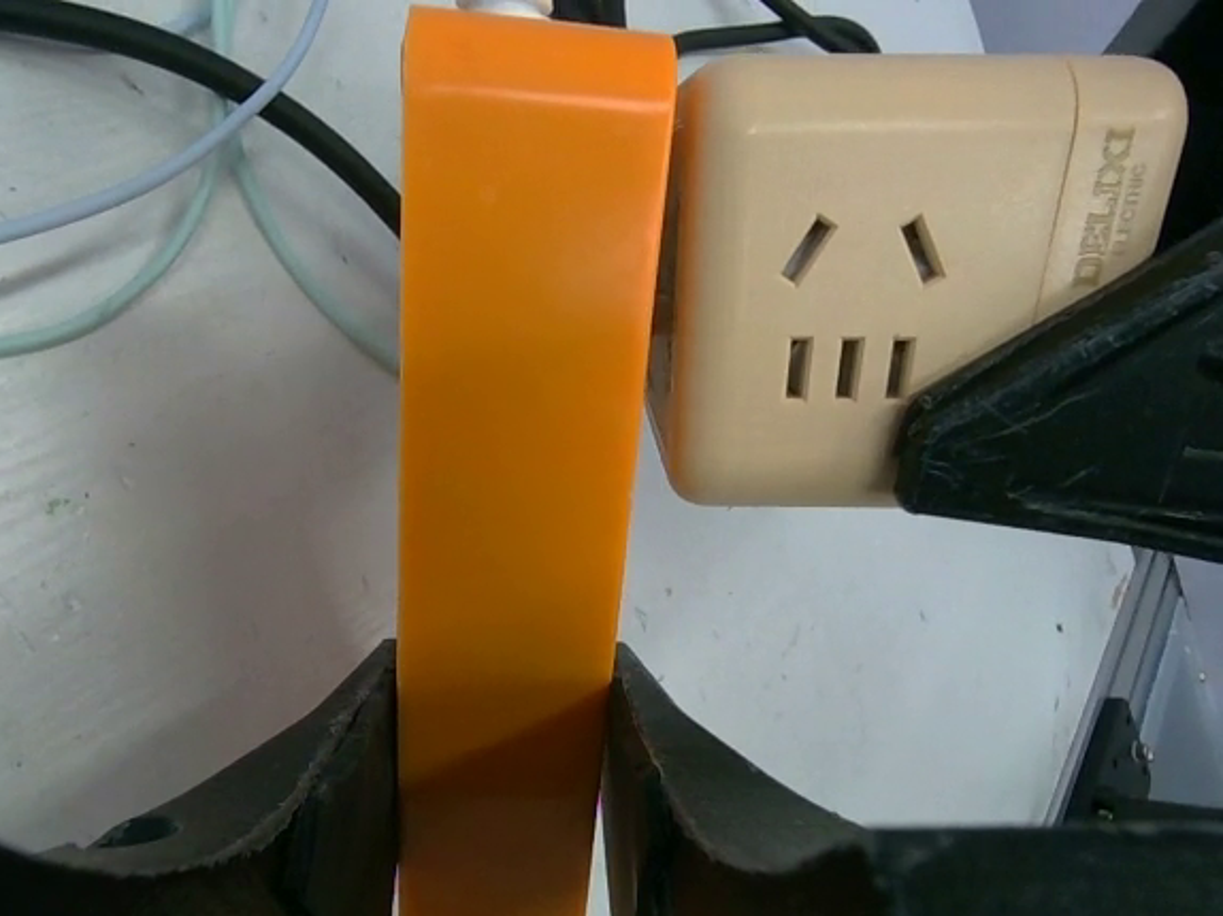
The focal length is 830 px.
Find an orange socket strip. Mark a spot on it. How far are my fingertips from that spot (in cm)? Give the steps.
Where the fingertips would meet: pixel (508, 655), depth ≈ 14.8 cm
Orange socket strip: pixel (520, 384), depth ≈ 10.1 cm
Forward = object depth - fingertip depth = 10.1 - 14.8 = -4.7 cm
Right of the fingertips ≈ 0.4 cm
Down from the fingertips ≈ -4.1 cm
Total distance = √(forward² + right² + down²) = √((-4.7)² + 0.4² + (-4.1)²) = 6.2 cm
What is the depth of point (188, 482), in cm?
17.0
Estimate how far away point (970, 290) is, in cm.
9.9
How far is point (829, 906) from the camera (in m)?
0.042
